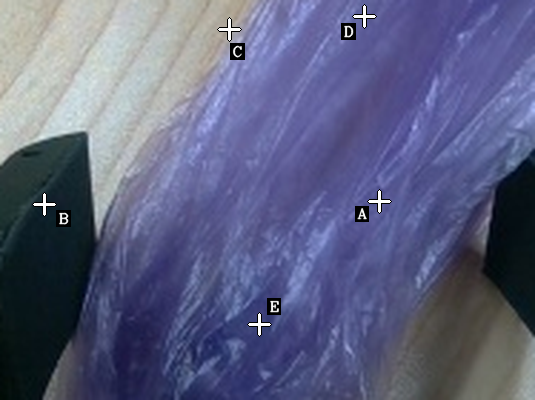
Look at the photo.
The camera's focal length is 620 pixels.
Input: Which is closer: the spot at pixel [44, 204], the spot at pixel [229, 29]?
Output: The spot at pixel [44, 204].
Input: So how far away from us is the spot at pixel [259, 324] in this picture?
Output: Approximately 8.7 centimeters.
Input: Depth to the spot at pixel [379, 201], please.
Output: Approximately 9.3 centimeters.
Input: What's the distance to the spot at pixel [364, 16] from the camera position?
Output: Approximately 10.3 centimeters.
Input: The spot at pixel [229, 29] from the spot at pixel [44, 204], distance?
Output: Approximately 6.2 centimeters.
